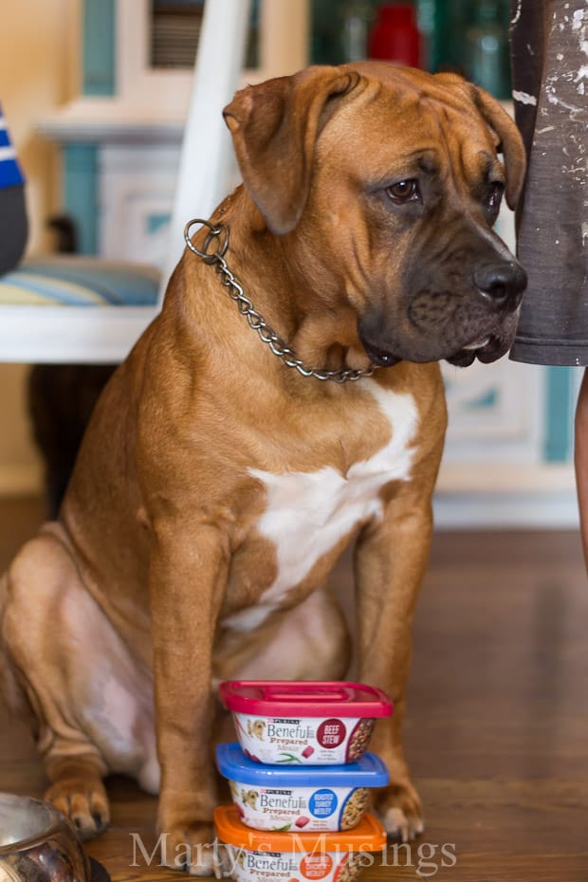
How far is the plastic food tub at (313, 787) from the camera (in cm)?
191.0
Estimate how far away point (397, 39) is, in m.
3.83
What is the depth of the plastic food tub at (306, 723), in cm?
191.5
